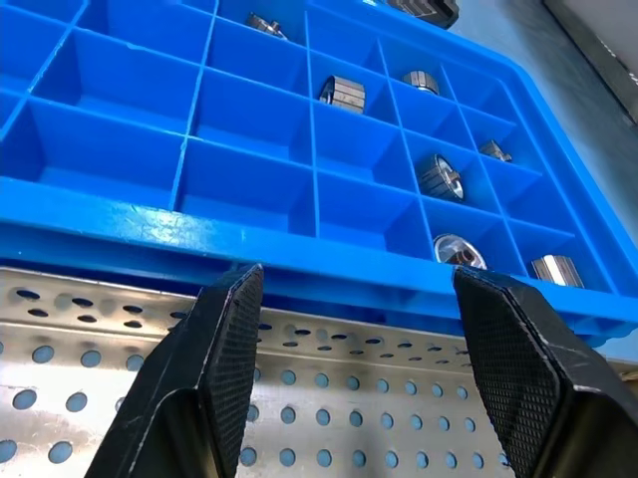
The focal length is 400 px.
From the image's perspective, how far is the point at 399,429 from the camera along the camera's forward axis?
0.557ft

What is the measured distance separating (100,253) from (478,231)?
0.604ft

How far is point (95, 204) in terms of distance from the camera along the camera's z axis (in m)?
0.108

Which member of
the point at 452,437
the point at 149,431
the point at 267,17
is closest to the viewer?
the point at 149,431

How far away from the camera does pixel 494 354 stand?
0.265 ft

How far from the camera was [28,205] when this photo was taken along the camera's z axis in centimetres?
10.1

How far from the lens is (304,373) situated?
0.165 meters

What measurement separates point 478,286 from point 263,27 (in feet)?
0.725

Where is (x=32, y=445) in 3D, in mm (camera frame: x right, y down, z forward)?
(-86, 62, 120)

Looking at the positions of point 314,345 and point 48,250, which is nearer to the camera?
point 48,250

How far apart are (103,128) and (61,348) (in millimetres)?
82

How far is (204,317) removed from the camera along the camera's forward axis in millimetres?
74

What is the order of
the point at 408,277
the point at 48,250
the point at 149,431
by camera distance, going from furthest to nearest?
the point at 408,277 → the point at 48,250 → the point at 149,431

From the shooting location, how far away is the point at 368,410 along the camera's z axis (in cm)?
16.9

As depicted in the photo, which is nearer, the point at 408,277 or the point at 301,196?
the point at 408,277

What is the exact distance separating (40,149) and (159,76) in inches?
2.57

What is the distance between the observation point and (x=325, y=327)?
0.146 meters

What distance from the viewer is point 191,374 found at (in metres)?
0.061

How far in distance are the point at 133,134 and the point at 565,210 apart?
0.784 feet

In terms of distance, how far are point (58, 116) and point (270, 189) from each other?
8.7cm

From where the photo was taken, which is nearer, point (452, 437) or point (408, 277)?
point (408, 277)

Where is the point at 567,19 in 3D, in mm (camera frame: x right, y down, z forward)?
(428, -379, 676)

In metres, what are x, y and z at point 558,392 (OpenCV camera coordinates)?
(0.037, 0.023, 0.061)
